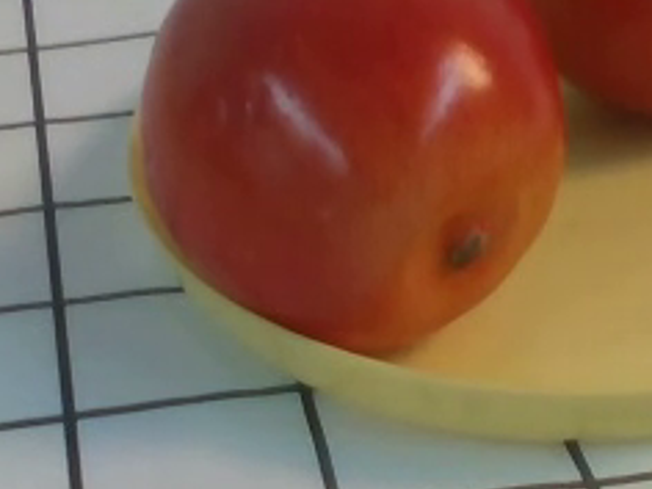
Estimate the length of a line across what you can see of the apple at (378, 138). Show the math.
Physical span ~ 7.6 cm
Endpoints: (175, 3), (529, 239)
Apparent span = sqrt((529 - 175)**2 + (239 - 3)**2) = 425 px
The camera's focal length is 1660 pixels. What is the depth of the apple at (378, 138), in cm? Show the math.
Distance = focal length * physical span / apparent span = 1660 * 7.6 / 425 = 29.7 cm
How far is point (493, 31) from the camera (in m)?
0.286
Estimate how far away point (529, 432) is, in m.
0.304
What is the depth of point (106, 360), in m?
0.335
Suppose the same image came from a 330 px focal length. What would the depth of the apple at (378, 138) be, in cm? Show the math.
Distance = focal length * physical span / apparent span = 330 * 7.6 / 425 = 5.9 cm
